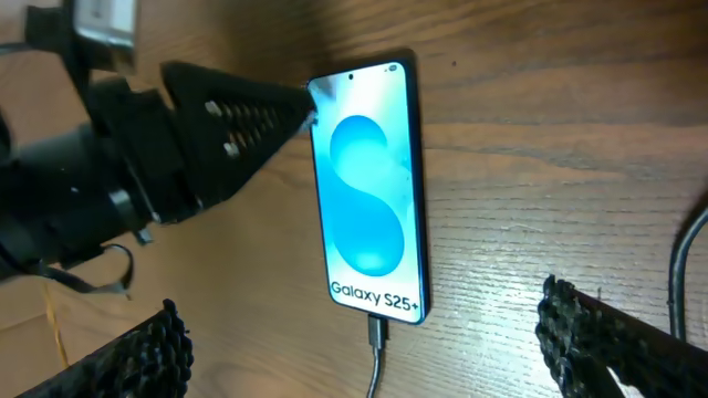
<question>Along the approach axis only, how far from the fingertips to the phone at 367,150?</question>
<answer>I'd say 13.5 cm.</answer>
<question>Across and up/down, how far is the phone at 367,150 from where the TCP is pointing?</question>
<answer>That's 0.9 cm right and 0.7 cm up.</answer>
